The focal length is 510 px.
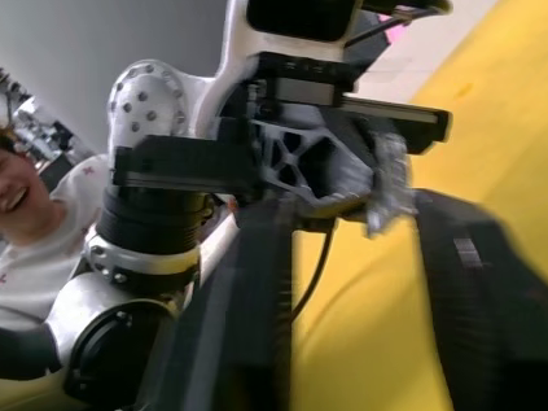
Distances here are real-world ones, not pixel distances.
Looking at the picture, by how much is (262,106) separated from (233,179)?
0.093ft

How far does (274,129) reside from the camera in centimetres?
16.9

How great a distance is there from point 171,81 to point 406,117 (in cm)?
13.5

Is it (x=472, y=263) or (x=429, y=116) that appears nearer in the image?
(x=472, y=263)

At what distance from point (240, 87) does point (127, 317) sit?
0.521 ft

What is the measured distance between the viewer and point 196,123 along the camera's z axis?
0.214 metres

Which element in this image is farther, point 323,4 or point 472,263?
point 323,4

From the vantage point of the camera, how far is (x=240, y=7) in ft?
0.593

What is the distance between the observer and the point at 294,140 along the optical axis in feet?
0.526

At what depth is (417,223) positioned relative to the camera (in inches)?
3.54

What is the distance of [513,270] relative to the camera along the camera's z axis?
2.70 inches

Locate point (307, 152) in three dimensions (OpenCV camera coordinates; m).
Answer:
(0.010, -0.016, 0.153)

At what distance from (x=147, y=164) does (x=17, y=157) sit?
2.814 ft

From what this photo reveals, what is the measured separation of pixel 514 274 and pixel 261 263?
3.5 centimetres

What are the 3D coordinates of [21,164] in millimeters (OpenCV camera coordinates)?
(-444, -75, 922)

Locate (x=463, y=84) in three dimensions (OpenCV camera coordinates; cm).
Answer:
(18.1, -11.5, 46.9)

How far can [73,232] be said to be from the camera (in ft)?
3.199

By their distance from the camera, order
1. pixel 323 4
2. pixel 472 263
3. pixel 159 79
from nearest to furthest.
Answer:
pixel 472 263 < pixel 323 4 < pixel 159 79

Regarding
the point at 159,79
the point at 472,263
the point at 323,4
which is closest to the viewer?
the point at 472,263

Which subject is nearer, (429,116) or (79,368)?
(429,116)

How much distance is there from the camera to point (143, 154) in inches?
6.76

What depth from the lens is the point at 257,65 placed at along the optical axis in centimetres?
18.3

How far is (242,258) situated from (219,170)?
0.328 ft
